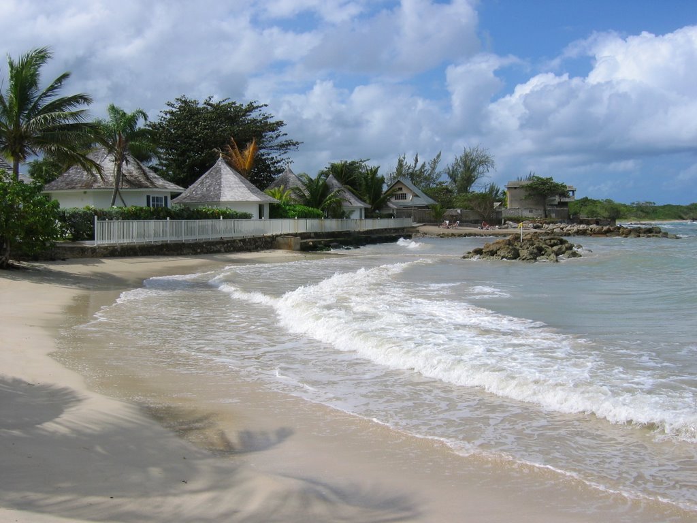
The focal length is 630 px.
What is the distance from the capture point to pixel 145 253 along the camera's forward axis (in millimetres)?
24703

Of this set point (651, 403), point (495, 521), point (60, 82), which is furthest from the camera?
point (60, 82)

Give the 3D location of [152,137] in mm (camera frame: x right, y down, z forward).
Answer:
(-10475, -6626, 33656)

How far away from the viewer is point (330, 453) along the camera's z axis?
5.27m

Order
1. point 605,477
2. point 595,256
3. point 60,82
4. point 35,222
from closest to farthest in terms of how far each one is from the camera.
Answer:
point 605,477
point 35,222
point 60,82
point 595,256

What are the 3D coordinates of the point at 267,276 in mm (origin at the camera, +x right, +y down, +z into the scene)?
(-2752, 495, 21344)

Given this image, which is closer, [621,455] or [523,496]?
[523,496]

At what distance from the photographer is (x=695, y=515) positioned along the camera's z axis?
4250mm

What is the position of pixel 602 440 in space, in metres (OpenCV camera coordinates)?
(2.32, 1.63, 5.75)

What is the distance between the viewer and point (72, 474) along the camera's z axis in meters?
4.28

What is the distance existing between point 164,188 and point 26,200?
17583 mm

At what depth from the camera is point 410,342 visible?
9688mm

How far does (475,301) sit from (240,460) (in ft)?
35.2

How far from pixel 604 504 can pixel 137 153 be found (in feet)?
117

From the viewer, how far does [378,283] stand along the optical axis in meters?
18.8

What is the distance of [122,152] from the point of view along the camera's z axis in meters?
31.5

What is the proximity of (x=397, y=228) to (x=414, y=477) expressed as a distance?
163ft

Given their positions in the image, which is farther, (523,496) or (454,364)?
(454,364)

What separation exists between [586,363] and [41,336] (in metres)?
8.01

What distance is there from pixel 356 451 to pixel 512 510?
59.9 inches

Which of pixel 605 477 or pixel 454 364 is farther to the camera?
pixel 454 364

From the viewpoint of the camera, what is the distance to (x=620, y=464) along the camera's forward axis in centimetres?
518

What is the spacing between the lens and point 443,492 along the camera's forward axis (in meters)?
4.49
